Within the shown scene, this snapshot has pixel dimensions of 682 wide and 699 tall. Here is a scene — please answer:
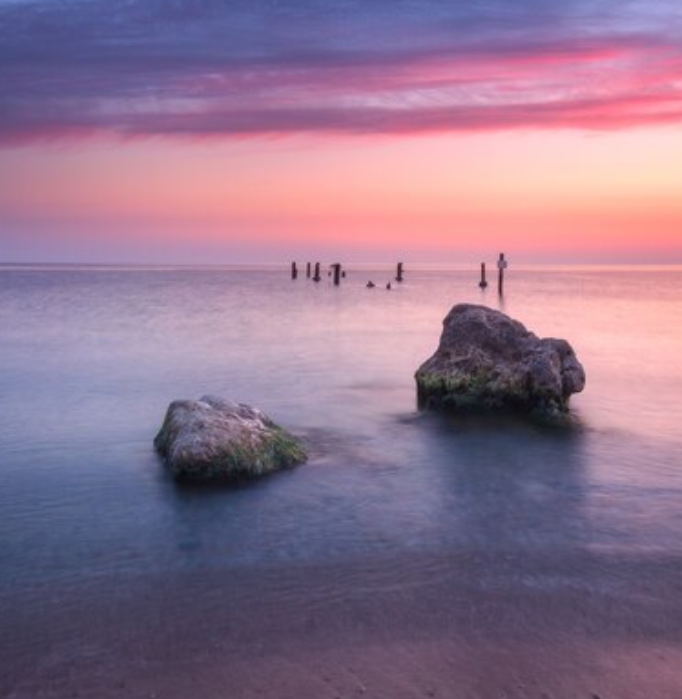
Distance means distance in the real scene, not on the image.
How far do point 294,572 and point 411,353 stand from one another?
20.9 meters

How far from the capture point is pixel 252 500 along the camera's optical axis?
11.2 metres

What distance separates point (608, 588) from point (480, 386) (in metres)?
9.94

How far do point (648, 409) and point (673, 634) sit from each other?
479 inches

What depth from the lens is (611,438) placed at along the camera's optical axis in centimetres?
1518

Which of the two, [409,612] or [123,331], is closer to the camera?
[409,612]

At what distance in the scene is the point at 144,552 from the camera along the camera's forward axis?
9317 mm

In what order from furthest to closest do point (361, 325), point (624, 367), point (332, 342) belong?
point (361, 325) → point (332, 342) → point (624, 367)

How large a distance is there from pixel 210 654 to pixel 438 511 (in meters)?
4.79

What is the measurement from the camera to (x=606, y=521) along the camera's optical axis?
33.5ft

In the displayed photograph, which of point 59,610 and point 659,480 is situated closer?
point 59,610

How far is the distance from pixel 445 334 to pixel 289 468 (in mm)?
7275

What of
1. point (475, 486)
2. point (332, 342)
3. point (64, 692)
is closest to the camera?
point (64, 692)

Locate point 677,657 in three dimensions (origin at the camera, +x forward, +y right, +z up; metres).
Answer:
(6.47, 2.98, -2.74)

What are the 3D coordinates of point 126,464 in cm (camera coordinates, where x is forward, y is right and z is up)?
(1341, -374, -203)

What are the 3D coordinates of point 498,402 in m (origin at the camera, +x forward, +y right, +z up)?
(17.66, 3.77, -1.27)

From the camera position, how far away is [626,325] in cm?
4145

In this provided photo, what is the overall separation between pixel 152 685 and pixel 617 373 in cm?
2096

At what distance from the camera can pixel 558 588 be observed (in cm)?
800

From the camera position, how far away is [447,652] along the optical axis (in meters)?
6.64

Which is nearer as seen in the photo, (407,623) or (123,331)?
(407,623)

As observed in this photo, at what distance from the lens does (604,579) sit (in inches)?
323

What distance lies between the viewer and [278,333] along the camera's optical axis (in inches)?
1433
